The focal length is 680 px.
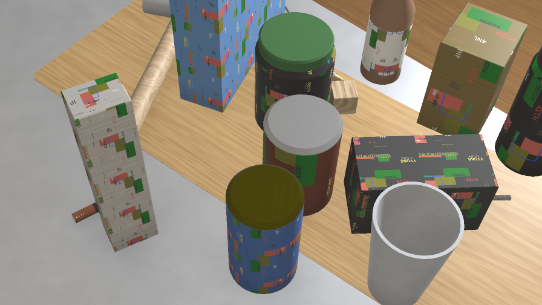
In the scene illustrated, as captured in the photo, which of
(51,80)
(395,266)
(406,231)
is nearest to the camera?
(395,266)

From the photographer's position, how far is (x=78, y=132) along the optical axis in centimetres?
51.9

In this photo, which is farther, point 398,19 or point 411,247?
point 398,19

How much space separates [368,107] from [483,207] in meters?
0.193

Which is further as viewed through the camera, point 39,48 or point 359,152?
point 39,48

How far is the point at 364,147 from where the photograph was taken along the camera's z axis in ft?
2.144

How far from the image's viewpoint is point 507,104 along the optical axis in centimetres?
171.0

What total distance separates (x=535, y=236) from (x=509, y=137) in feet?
0.344

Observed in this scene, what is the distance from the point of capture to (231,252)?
609 mm

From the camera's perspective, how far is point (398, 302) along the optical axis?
0.619 metres

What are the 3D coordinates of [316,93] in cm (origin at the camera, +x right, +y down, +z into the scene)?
(4.6, -6.0, 69.5)

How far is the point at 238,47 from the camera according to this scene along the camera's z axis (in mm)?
752

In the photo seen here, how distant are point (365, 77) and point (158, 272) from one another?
0.345 meters

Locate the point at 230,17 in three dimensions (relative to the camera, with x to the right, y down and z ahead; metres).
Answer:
(-0.041, -0.139, 0.699)

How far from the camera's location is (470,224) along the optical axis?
2.228 ft

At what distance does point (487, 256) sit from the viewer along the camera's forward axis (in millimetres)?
669

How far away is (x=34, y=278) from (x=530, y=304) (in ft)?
1.540
